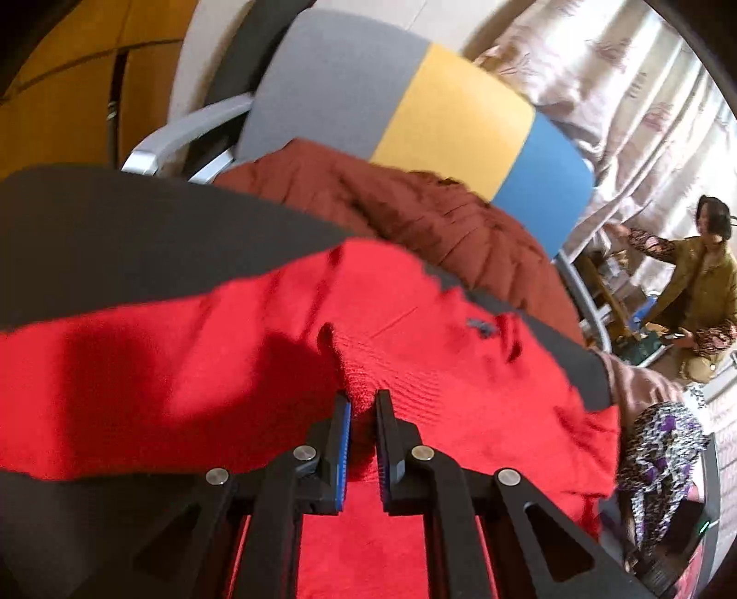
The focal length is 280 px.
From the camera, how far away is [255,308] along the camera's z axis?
0.19 metres

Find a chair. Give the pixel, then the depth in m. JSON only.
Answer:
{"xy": [415, 106], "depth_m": 0.587}

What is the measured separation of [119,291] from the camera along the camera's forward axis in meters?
0.16

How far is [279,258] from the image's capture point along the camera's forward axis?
0.25m

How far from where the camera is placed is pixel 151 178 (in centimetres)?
24.1

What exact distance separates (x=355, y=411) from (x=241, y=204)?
26.4 centimetres

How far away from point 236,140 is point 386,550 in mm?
964

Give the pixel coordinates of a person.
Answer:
[696, 286]

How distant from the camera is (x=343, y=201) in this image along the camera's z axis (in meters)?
0.49

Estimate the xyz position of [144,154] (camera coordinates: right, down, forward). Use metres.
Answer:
(-0.349, -0.267, 0.295)

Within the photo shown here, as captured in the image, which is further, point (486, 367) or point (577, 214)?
point (577, 214)

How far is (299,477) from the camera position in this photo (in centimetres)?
6.8

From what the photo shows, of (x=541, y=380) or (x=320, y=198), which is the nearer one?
(x=541, y=380)

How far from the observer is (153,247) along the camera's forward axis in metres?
0.20

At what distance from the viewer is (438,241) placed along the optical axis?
48.6 cm

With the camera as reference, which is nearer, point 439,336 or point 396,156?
point 439,336

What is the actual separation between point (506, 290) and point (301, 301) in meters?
0.44

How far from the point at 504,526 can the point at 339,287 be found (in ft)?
0.60

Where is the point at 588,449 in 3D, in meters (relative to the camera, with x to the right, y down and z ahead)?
(0.295, 0.169, 0.253)
